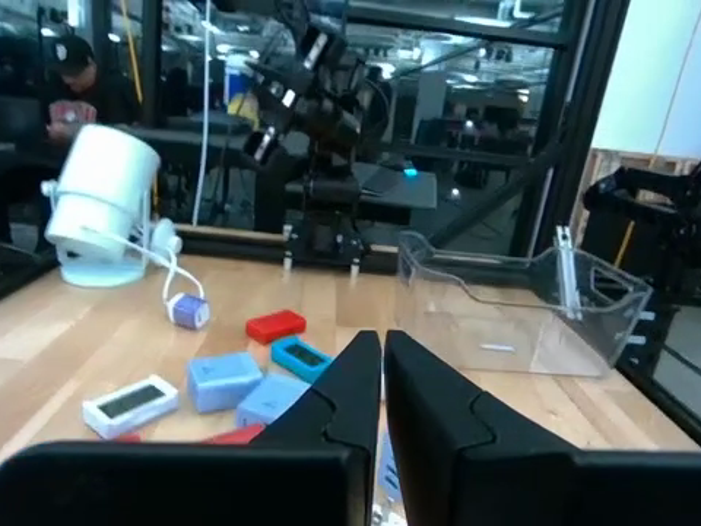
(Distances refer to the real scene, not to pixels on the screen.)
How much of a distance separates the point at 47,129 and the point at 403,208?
1963 millimetres

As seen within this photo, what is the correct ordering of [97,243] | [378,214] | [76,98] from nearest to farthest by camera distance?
[97,243]
[378,214]
[76,98]

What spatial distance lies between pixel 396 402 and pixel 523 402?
1.380 ft

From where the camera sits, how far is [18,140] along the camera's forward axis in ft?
6.68

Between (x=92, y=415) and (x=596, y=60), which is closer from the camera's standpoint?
(x=92, y=415)

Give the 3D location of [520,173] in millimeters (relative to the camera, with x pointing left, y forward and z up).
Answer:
(-264, 747, 140)

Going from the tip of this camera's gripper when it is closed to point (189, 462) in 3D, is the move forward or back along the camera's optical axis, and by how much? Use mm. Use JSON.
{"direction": "back", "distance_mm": 75}

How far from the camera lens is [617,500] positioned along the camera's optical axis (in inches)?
1.41

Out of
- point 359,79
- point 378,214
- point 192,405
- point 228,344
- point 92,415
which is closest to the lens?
point 92,415

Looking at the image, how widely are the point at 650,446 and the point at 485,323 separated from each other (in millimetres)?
176

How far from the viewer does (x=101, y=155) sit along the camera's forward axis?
578 mm

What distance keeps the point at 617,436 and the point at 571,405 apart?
48 millimetres

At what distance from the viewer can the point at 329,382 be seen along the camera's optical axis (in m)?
0.08

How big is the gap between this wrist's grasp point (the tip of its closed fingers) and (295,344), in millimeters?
389

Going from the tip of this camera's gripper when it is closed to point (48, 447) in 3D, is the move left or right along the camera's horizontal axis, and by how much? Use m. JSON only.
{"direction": "left", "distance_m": 0.029}

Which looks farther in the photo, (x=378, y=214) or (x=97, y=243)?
(x=378, y=214)

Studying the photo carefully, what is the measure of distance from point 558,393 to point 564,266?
27.1 centimetres

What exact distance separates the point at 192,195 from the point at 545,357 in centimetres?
93.8

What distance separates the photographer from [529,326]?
50.0 cm

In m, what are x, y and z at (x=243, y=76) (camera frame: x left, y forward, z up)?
(0.336, 1.462, 0.579)

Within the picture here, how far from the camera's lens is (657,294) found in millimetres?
809

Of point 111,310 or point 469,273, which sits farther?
point 469,273

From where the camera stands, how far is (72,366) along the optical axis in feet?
1.37

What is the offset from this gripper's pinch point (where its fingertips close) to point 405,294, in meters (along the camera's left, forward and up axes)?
(-0.055, 0.432, -0.016)

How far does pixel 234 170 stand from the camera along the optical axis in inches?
45.58

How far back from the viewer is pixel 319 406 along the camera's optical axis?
0.07 m

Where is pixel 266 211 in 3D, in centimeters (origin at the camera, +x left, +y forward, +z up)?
(21.0, 116.9, 12.8)
